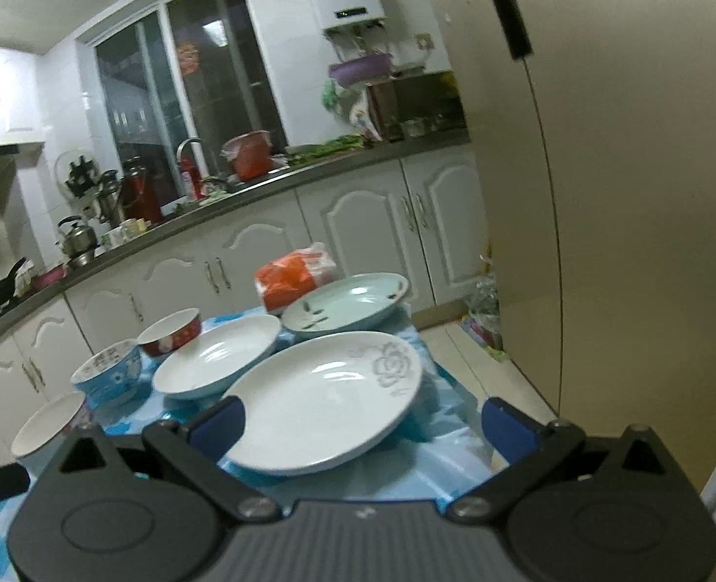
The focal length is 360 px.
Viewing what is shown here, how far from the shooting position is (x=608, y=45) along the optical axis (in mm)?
301

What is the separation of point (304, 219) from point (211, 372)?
90.3cm

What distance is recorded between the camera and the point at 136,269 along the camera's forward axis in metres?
1.212

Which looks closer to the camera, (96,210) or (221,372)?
(221,372)

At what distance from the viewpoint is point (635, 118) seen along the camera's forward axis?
12.62 inches

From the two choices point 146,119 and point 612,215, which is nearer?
point 612,215

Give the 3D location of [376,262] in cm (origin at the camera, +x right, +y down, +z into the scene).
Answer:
(6.5, -10.4, 131.4)

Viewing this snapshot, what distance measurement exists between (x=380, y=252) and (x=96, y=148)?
158.6 cm

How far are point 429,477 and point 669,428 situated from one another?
0.483 metres

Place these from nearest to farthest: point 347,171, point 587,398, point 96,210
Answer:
point 587,398
point 347,171
point 96,210

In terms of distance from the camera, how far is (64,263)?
1327mm

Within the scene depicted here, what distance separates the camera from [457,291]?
1.391 metres

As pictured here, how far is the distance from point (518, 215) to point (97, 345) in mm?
1629

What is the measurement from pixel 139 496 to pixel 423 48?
6.260ft

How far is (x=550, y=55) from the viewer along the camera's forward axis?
1.393 ft

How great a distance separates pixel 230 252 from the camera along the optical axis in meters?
1.236

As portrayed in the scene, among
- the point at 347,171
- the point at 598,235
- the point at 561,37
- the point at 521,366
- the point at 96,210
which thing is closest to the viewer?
the point at 561,37

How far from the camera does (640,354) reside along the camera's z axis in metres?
0.438

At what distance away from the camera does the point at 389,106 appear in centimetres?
124.2

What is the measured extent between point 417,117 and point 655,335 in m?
1.066

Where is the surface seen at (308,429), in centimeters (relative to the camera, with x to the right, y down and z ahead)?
(-3.7, 10.2, 25.6)

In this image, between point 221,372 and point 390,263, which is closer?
point 221,372

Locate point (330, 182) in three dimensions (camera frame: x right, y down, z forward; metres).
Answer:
(-0.093, -0.372, 1.208)
